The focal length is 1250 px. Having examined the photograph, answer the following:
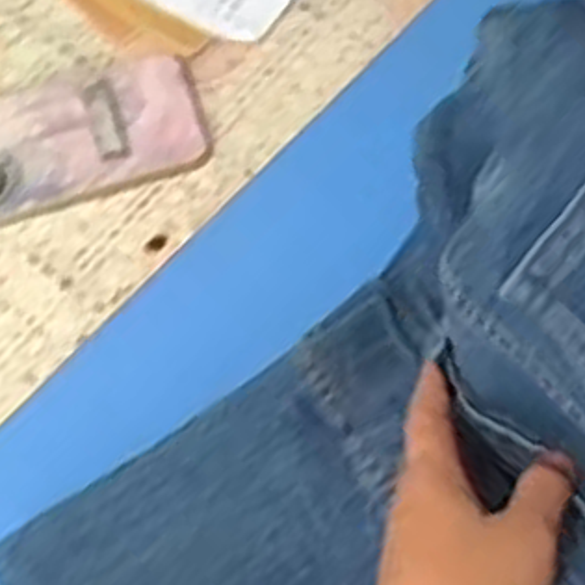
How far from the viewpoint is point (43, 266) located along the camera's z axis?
67.2 cm

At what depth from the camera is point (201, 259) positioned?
68.1 centimetres

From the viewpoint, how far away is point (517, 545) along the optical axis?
439 millimetres

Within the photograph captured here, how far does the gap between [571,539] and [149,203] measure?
0.297 metres

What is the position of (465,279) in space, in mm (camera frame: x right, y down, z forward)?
(64, -5, 461)

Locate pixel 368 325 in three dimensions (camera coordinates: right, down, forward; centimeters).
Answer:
(3.6, 1.6, 59.3)

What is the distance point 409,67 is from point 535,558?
1.157 feet

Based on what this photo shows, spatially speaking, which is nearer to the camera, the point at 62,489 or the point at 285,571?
the point at 285,571

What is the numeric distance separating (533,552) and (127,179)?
33.8cm

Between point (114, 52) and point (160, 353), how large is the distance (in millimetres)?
185

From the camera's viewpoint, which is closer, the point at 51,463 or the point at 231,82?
the point at 51,463

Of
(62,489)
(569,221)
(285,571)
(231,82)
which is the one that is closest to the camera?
(569,221)

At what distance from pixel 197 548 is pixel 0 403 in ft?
0.496

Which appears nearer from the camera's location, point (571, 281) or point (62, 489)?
point (571, 281)

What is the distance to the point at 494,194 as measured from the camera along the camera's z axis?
1.421 feet

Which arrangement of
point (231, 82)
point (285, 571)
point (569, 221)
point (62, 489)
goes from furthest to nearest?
1. point (231, 82)
2. point (62, 489)
3. point (285, 571)
4. point (569, 221)

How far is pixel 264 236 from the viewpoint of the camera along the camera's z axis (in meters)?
0.686

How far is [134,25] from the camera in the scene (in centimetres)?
72.4

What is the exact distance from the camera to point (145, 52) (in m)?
0.726

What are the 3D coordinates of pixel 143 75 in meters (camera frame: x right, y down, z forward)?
(-0.085, -0.124, 0.714)

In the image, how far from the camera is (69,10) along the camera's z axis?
29.05 inches

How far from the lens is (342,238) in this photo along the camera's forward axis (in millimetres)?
685

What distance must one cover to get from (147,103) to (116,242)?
0.279 feet
